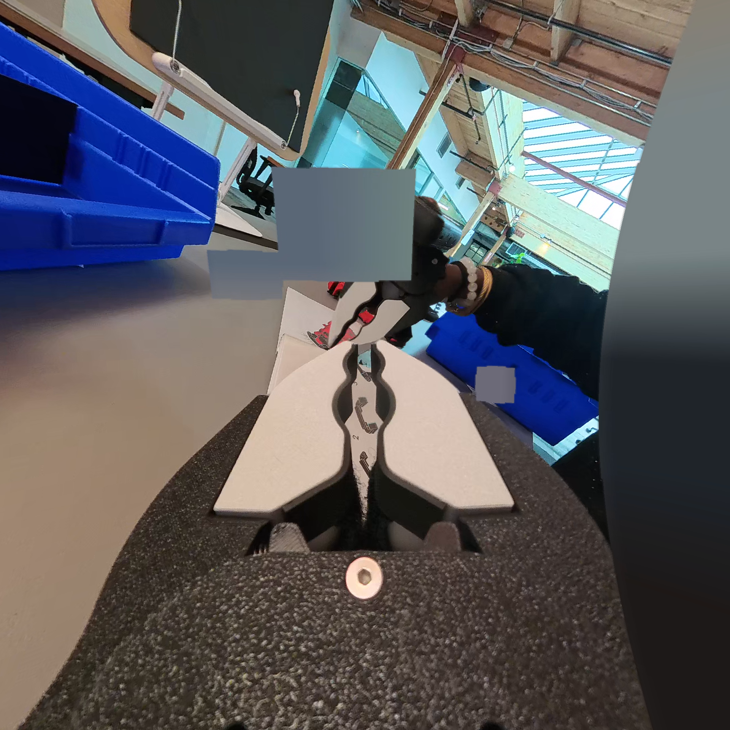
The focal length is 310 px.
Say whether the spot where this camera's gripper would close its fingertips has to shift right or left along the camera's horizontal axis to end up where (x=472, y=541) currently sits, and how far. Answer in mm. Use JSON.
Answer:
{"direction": "right", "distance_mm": 21}

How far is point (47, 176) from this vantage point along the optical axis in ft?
0.949

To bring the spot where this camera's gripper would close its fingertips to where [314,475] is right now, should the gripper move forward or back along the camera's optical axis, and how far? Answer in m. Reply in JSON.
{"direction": "back", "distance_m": 0.074}

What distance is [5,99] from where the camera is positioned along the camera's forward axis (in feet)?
0.776

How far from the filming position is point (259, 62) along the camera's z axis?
0.464m

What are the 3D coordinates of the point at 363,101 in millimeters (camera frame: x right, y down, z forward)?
(-28, -4282, 4973)

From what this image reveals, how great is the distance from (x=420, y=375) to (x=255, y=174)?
4.062m

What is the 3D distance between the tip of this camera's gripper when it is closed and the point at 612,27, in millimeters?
5127

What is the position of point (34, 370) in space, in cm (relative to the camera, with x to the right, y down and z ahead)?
(-16.4, 0.3, 15.2)

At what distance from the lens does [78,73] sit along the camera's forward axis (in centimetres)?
27.2

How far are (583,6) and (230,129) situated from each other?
4188 millimetres

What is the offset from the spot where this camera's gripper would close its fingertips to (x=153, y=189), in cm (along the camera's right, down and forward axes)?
(-20.2, -15.9, 14.8)

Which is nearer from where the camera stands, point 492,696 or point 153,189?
point 492,696

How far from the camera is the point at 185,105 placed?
352.5 cm

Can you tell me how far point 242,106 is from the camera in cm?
46.8

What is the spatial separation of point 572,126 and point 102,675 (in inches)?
278.20

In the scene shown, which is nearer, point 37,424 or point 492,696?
point 492,696

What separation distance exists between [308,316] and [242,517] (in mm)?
356

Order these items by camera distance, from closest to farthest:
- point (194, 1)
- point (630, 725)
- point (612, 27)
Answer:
point (630, 725) < point (194, 1) < point (612, 27)

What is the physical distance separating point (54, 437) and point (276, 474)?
0.130 m

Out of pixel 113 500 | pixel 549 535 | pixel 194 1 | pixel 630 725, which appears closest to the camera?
pixel 630 725

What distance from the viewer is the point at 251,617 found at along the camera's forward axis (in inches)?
1.80

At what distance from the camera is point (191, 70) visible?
1.285 feet

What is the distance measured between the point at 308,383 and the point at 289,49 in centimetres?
65.7

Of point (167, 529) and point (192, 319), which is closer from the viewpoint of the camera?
point (167, 529)

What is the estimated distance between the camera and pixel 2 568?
0.096m

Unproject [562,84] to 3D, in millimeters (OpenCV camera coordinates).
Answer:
(2296, -3249, 3554)
